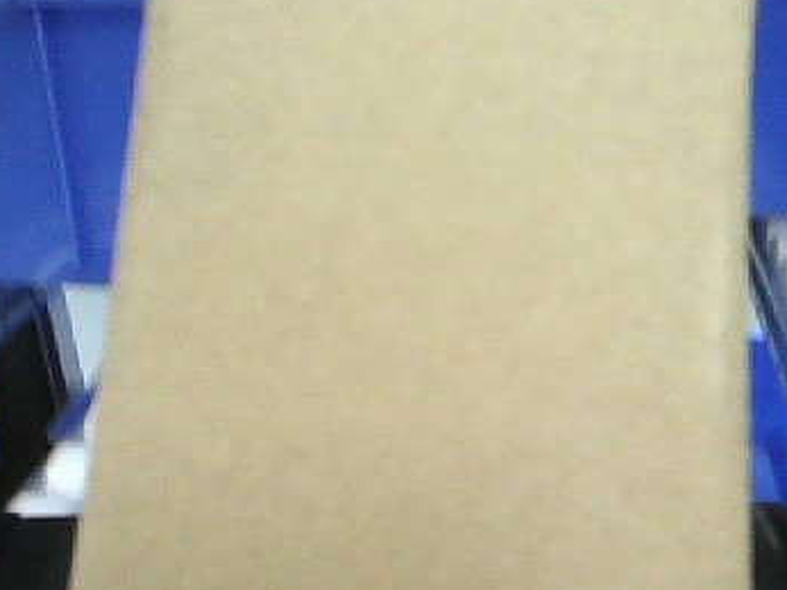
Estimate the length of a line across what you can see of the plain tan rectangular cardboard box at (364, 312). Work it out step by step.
Real size: about 4.6 cm
Endpoints: (115, 311), (747, 315)
Size in pixels = sqrt((747 - 115)^2 + (315 - 311)^2) = 632 px
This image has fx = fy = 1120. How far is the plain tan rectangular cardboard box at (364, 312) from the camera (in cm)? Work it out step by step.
Depth = focal length * real size / size in pixels = 1120 * 4.6 / 632 = 8.2 cm
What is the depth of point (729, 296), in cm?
7.8
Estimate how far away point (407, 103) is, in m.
0.082
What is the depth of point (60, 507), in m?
0.438
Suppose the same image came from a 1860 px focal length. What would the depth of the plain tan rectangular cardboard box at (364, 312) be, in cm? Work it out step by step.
Depth = focal length * real size / size in pixels = 1860 * 4.6 / 632 = 13.5 cm
